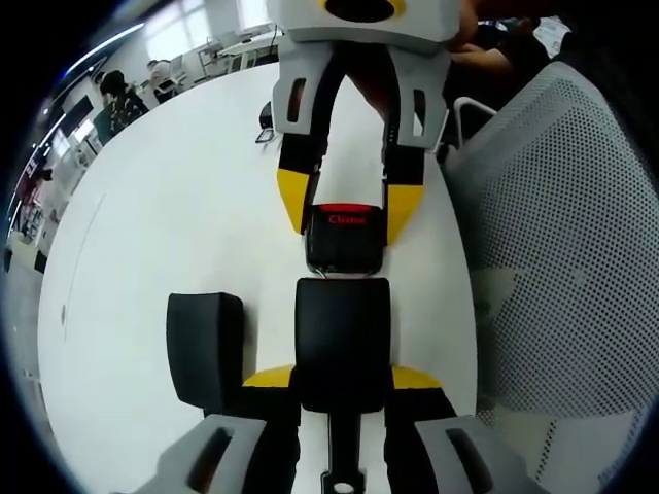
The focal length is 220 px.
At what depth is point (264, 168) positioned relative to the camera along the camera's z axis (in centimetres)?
18.9

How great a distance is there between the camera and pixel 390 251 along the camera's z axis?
0.502 feet

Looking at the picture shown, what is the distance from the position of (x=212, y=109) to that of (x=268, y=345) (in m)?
0.385

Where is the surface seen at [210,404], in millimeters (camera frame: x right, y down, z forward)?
(-78, 88, 94)

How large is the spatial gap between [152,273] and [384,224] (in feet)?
0.683

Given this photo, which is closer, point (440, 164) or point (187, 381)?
point (187, 381)

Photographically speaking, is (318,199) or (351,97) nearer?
(318,199)

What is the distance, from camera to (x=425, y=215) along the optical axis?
165 mm

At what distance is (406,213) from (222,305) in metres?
0.124

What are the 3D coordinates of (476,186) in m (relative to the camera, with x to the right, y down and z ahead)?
(0.122, -0.067, 0.158)

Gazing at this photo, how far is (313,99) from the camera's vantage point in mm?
96

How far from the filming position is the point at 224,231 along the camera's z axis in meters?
0.163

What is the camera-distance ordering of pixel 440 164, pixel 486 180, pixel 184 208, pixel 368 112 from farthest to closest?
pixel 368 112 → pixel 440 164 → pixel 184 208 → pixel 486 180

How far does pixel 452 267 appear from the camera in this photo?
0.148m

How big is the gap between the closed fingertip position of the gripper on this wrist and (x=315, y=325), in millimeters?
33

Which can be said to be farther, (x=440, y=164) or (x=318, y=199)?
(x=440, y=164)

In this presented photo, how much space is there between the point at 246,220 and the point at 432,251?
0.149 meters

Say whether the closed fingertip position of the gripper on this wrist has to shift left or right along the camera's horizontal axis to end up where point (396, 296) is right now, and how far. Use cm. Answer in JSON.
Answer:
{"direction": "right", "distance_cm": 3.5}

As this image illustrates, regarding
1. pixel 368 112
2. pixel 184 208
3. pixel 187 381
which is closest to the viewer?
pixel 187 381

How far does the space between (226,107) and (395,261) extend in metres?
0.358

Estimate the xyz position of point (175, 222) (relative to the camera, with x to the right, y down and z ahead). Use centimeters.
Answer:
(-16.2, -3.8, 16.9)

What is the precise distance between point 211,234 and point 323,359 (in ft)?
0.456

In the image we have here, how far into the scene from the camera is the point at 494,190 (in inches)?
5.46

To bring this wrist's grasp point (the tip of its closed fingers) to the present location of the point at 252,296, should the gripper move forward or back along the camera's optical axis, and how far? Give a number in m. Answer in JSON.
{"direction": "forward", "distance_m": 0.027}

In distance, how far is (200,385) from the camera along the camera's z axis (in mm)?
96

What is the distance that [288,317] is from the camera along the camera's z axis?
0.448ft

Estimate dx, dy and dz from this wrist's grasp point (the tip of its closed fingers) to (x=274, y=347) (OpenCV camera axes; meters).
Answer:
(-0.045, -0.003, 0.014)
